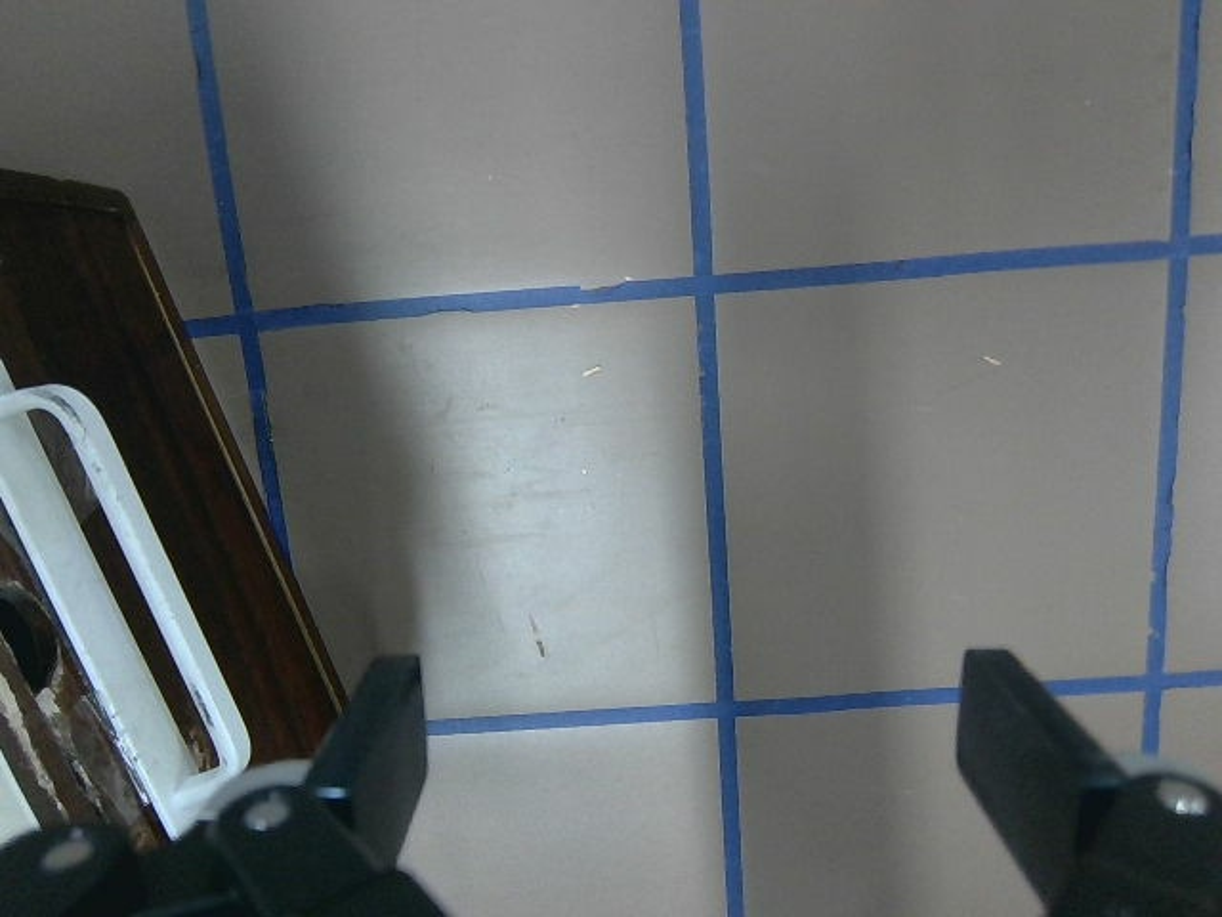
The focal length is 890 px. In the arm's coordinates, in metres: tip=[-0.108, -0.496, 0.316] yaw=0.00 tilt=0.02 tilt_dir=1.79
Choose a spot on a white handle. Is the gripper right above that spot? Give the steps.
White handle: pixel (176, 788)
Where the gripper would land: (663, 416)
Offset right in the image ≈ -0.187 m
Offset up in the image ≈ -0.115 m
Image right, in the arm's axes = (cos(yaw), sin(yaw)) = (cos(0.00), sin(0.00)) = (1.000, 0.000)
Image up, in the arm's axes = (-sin(yaw), cos(yaw)) = (0.000, 1.000)
Move = offset right * image right + offset up * image up = -0.187 * (1.000, 0.000) + (-0.115) * (0.000, 1.000) = (-0.187, -0.115) m
New position = tip + move = (-0.108, -0.496) + (-0.187, -0.115) = (-0.295, -0.611) m
Distance to move = sqrt((-0.187)^2 + (-0.115)^2) = 0.220 m
Lined up (within 0.02 m)? 0.220 >= 0.02, so no
